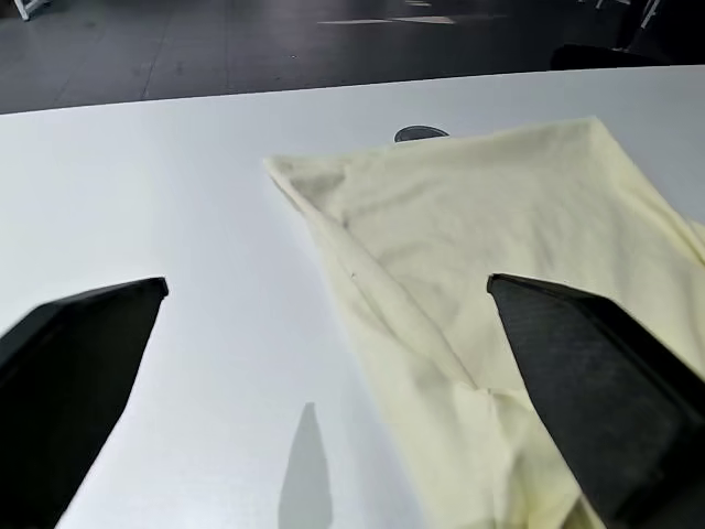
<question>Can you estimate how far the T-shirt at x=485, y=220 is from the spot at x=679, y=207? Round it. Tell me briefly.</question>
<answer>roughly 7in</answer>
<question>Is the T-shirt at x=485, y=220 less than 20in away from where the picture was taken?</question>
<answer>Yep.</answer>
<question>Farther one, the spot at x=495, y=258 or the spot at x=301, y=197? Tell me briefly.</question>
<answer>It would be the spot at x=301, y=197.</answer>
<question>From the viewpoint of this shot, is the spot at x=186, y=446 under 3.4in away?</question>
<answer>Nope.</answer>
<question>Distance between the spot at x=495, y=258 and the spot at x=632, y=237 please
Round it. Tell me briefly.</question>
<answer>Looks like 5in.</answer>
